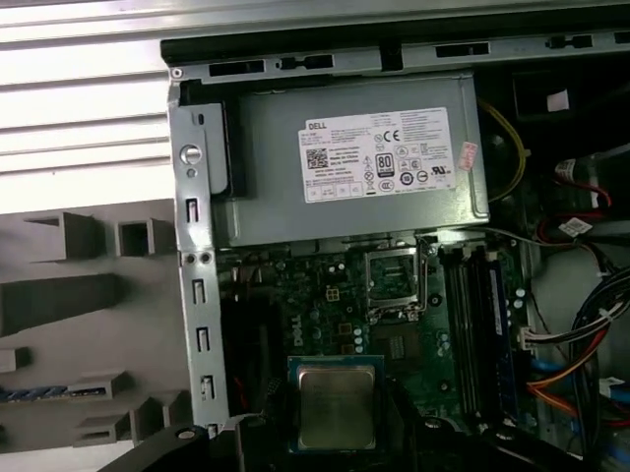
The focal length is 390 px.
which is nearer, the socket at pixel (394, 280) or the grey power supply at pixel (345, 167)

The grey power supply

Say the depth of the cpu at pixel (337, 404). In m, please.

0.145 m

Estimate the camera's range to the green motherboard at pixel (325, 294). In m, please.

0.337 m

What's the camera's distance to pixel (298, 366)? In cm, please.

14.7 cm

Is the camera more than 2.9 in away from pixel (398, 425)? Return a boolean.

True

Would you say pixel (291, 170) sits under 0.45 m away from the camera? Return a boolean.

True

